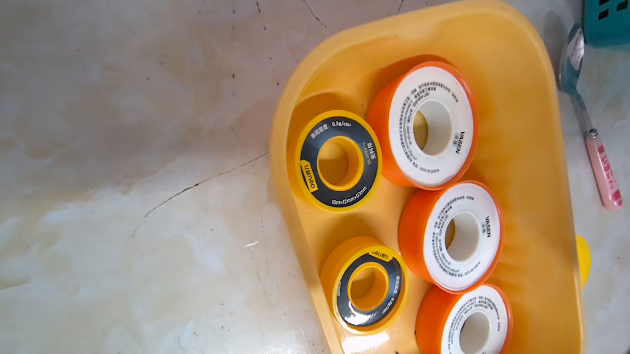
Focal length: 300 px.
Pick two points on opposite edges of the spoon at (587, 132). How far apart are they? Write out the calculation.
Actual size ≈ 15.6 cm
Endpoints: (566, 41), (605, 208)
Apparent size = √((605 − 566)² + (208 − 41)²) = 171 px
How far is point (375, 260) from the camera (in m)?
0.181
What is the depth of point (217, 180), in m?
0.160
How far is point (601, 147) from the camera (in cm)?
27.0
